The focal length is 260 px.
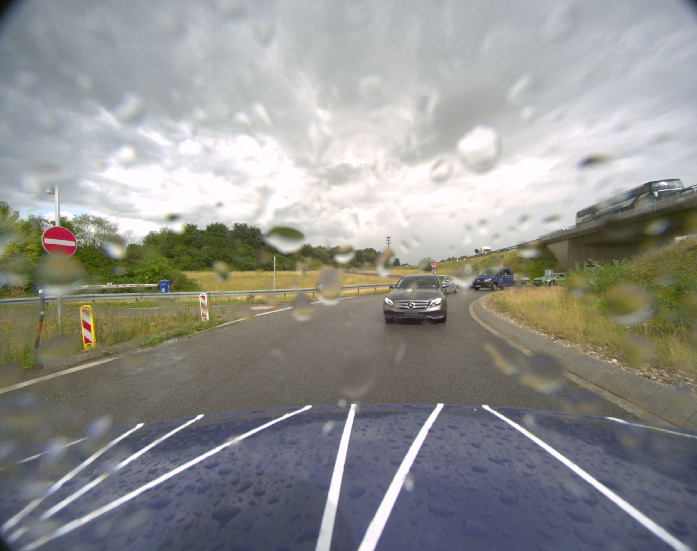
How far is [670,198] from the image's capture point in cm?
2020

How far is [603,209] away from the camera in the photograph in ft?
104

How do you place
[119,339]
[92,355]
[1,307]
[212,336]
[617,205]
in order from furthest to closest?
[617,205], [1,307], [212,336], [119,339], [92,355]

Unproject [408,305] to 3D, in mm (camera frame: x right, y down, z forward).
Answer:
(1715, 851, 7242)

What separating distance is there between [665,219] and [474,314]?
26.1m

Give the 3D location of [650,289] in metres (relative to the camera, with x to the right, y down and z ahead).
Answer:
(11.54, 0.55, 9.49)

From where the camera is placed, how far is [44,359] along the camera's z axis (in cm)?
482

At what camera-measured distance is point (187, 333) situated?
24.3ft

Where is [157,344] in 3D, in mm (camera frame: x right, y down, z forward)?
(-4774, 1715, 6503)

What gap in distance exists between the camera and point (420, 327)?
747 cm

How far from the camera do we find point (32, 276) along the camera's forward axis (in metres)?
21.2

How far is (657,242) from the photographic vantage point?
3264 centimetres

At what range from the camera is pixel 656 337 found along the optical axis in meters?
5.27

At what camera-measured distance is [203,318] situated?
8855 millimetres

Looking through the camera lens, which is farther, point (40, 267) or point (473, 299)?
point (40, 267)

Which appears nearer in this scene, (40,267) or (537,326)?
(537,326)

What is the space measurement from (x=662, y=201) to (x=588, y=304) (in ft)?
76.1

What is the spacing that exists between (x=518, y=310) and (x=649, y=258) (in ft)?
36.8

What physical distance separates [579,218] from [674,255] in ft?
107

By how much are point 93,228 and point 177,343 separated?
1220 inches

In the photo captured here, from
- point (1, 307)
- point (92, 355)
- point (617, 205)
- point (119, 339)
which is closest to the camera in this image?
point (92, 355)

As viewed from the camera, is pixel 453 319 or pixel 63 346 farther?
pixel 453 319

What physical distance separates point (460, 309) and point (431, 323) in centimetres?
457
